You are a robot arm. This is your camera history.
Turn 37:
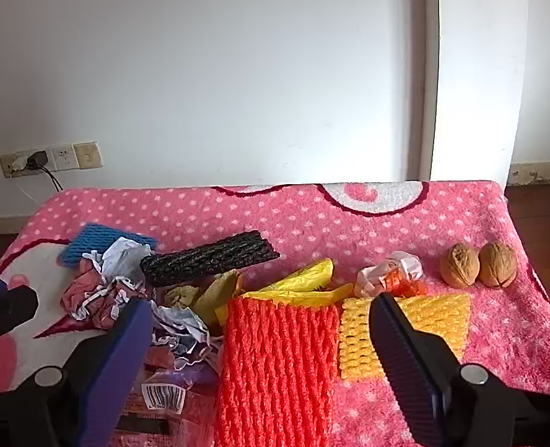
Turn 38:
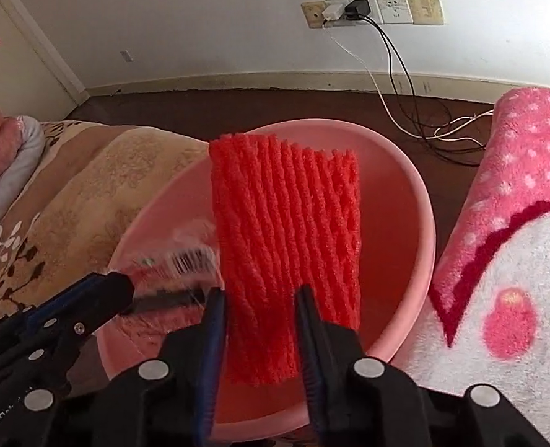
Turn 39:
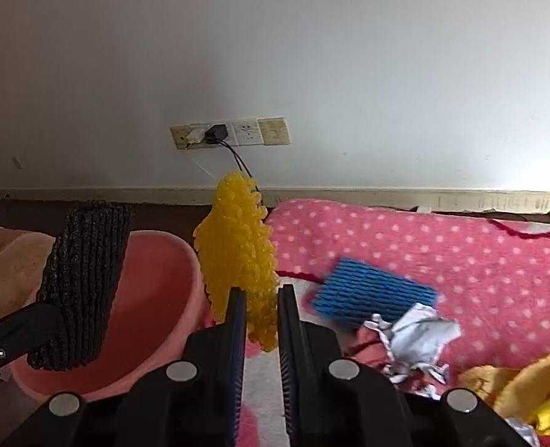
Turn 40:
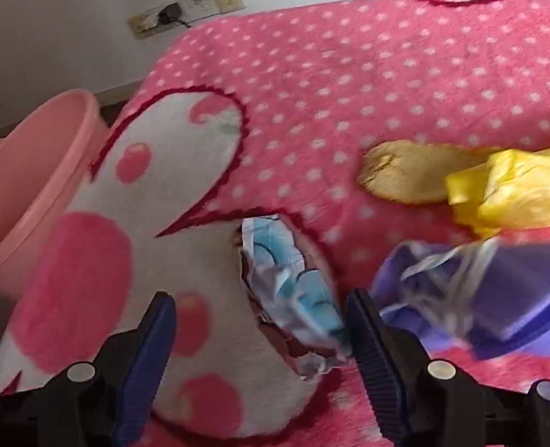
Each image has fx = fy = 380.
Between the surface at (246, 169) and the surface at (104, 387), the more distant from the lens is the surface at (246, 169).
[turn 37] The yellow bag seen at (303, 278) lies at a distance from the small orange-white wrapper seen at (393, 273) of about 65 mm.
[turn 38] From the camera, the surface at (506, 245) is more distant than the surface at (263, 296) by 37 mm.
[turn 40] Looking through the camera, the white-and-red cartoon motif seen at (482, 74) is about 182 mm away.
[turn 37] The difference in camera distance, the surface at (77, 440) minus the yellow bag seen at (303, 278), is -211 mm.
